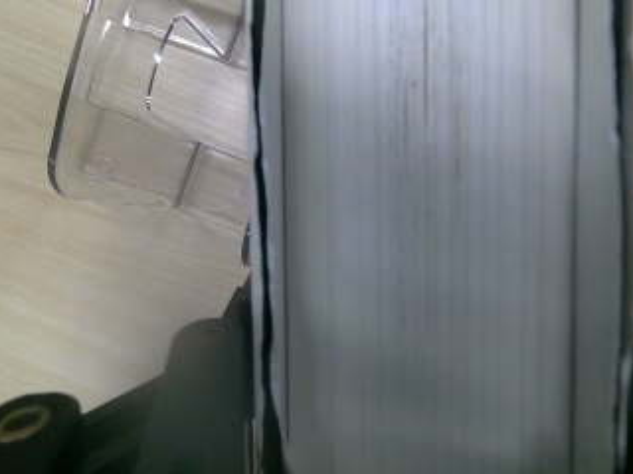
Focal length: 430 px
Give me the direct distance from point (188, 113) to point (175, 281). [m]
Around 0.113 m, point to point.

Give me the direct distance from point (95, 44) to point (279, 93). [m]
Around 0.294 m, point to point.

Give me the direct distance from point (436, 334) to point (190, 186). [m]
Around 0.257 m, point to point.

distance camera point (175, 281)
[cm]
It's roughly 29.9 cm from the lens.

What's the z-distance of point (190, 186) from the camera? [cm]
29.3 cm from the camera.

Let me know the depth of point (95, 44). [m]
0.295 m from the camera.

